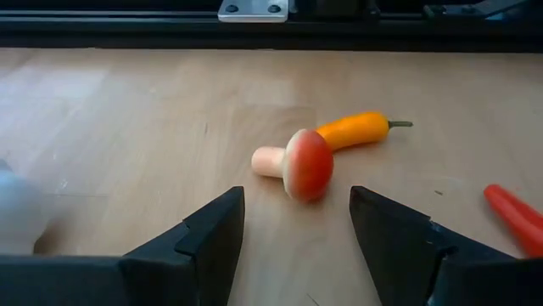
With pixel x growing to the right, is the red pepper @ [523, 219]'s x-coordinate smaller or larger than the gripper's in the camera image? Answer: larger
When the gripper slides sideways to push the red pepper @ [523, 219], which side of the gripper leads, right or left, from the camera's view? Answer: right
